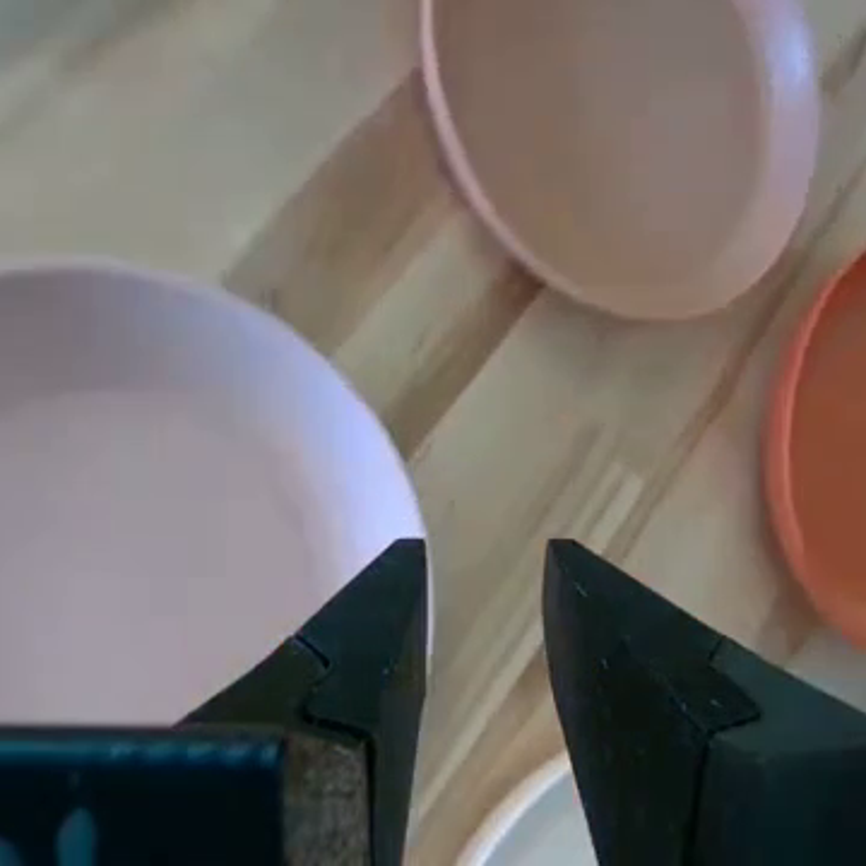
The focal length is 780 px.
> Where's the tan-pink plate seen at (624, 109) relative to the claw, left or right?
right
> How far must I push the gripper forward so the fingertips line up with the tan-pink plate seen at (624, 109)? A rough figure will do.
24 cm
> What is the up/down distance the TCP must travel in the tool frame to align with the tan-pink plate seen at (624, 109)? A rough figure will do.
7 cm up
